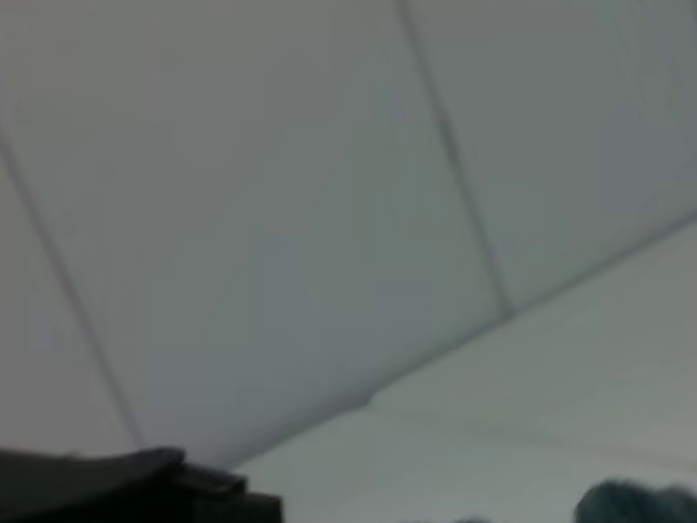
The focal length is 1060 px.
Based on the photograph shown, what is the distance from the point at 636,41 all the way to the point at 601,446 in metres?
0.57

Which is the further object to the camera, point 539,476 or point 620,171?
point 620,171

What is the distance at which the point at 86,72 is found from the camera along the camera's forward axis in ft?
2.85

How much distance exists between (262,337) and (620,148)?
0.44 m

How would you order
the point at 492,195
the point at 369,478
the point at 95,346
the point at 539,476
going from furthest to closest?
the point at 492,195 → the point at 95,346 → the point at 369,478 → the point at 539,476

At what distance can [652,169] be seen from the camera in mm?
1138

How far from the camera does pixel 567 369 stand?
0.86 metres

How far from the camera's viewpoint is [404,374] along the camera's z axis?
1006 mm

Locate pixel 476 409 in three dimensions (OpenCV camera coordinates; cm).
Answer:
(10.3, 11.9, 84.5)

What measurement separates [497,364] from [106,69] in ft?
1.36

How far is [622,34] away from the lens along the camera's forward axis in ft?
3.65

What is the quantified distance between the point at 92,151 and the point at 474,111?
0.37m

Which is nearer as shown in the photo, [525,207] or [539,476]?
[539,476]

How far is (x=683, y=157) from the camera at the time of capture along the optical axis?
1158 mm

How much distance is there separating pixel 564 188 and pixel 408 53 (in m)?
0.22

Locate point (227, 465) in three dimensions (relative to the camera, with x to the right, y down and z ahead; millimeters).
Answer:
(-107, 180, 931)

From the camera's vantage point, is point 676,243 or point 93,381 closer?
point 93,381

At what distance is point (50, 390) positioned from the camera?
0.86 meters

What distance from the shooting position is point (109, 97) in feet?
2.87

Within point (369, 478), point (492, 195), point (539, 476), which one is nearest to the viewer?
point (539, 476)

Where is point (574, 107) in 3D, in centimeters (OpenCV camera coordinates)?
(23.0, -15.6, 108.7)

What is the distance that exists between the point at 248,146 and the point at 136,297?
0.532ft

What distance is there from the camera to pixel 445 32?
3.329 feet
